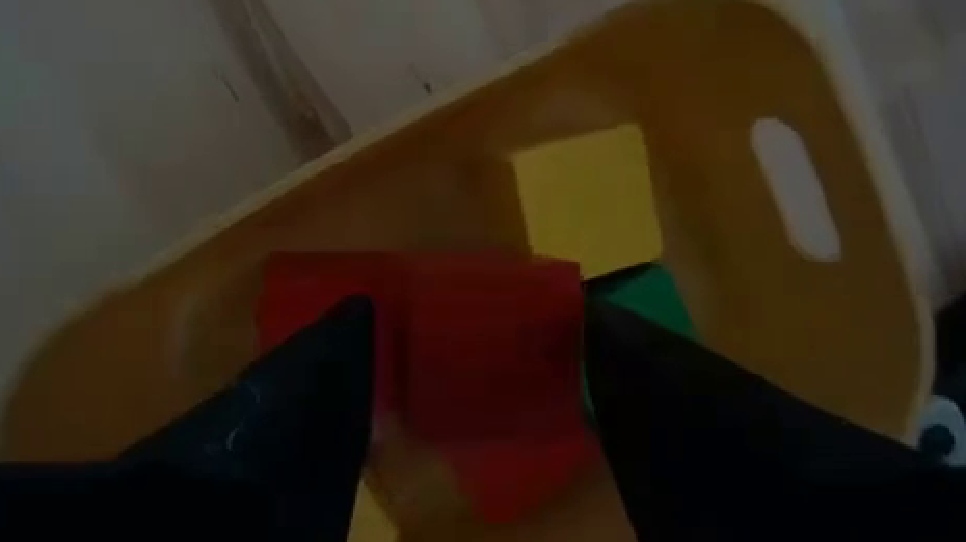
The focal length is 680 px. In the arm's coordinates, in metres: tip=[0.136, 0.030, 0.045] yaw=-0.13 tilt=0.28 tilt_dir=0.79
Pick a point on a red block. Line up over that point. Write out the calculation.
Red block: at (468, 381)
Where the gripper would land: (490, 324)
Gap right in the picture ≈ -0.005 m
Gap up in the picture ≈ -0.006 m
Picture right, in the arm's axes = (cos(yaw), sin(yaw)) = (cos(-0.13), sin(-0.13)) = (0.992, -0.130)
Picture up, in the arm's axes = (-sin(yaw), cos(yaw)) = (0.130, 0.992)
Move = gap right × picture right + gap up × picture up = -0.005 × (0.992, -0.130) + (-0.006) × (0.130, 0.992) = (-0.006, -0.005) m
Goal = tip + move = (0.136, 0.030) + (-0.006, -0.005) = (0.130, 0.025) m
Length of the move = √((-0.006)² + (-0.005)²) = 0.008 m
Lined up to begin with (within 0.02 m)? 0.008 < 0.02, so yes
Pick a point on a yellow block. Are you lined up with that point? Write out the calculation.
Yellow block: at (588, 194)
Where the gripper would land: (490, 324)
Gap right in the picture ≈ 0.029 m
Gap up in the picture ≈ 0.017 m
Picture right, in the arm's axes = (cos(yaw), sin(yaw)) = (cos(-0.13), sin(-0.13)) = (0.992, -0.130)
Picture up, in the arm's axes = (-sin(yaw), cos(yaw)) = (0.130, 0.992)
Move = gap right × picture right + gap up × picture up = 0.029 × (0.992, -0.130) + 0.017 × (0.130, 0.992) = (0.031, 0.013) m
Goal = tip + move = (0.136, 0.030) + (0.031, 0.013) = (0.167, 0.043) m
Length of the move = √(0.031² + 0.013²) = 0.034 m
Lined up (within 0.02 m)? 0.034 ≥ 0.02, so no
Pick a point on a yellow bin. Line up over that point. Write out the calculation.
Yellow bin: at (730, 100)
Where the gripper would land: (490, 324)
Gap right in the picture ≈ 0.054 m
Gap up in the picture ≈ 0.036 m
Picture right, in the arm's axes = (cos(yaw), sin(yaw)) = (cos(-0.13), sin(-0.13)) = (0.992, -0.130)
Picture up, in the arm's axes = (-sin(yaw), cos(yaw)) = (0.130, 0.992)
Move = gap right × picture right + gap up × picture up = 0.054 × (0.992, -0.130) + 0.036 × (0.130, 0.992) = (0.058, 0.029) m
Goal = tip + move = (0.136, 0.030) + (0.058, 0.029) = (0.194, 0.059) m
Length of the move = √(0.058² + 0.029²) = 0.065 m
Lined up to begin with (within 0.02 m)? 0.065 ≥ 0.02, so no
